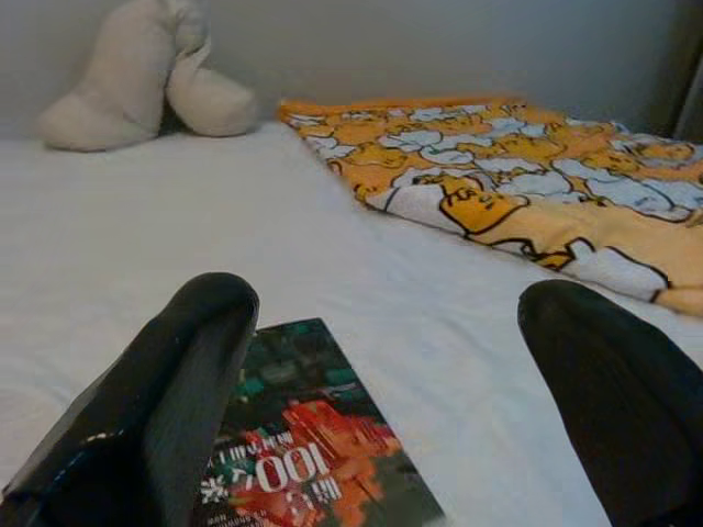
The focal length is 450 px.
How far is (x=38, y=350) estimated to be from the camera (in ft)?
1.273

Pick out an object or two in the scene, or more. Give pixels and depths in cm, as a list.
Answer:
- book (314, 440): 30.0 cm

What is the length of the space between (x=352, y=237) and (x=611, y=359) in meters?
0.513

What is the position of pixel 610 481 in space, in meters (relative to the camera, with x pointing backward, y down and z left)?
(-0.075, 0.036, -0.043)

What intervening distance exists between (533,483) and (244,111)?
93.9 cm

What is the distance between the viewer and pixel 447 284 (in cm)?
48.5

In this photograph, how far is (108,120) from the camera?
922 millimetres

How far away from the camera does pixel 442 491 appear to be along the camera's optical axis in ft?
0.917

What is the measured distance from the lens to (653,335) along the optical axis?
2.91 inches

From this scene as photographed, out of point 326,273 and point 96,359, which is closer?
point 96,359

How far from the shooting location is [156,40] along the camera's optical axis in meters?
0.922

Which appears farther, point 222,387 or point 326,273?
point 326,273

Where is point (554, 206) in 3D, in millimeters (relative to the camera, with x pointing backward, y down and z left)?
(-573, -73, -253)

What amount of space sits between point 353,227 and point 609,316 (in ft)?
1.755

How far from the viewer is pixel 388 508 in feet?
0.872

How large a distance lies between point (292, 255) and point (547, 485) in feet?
1.176

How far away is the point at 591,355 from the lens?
0.261 feet

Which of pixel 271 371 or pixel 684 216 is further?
pixel 684 216
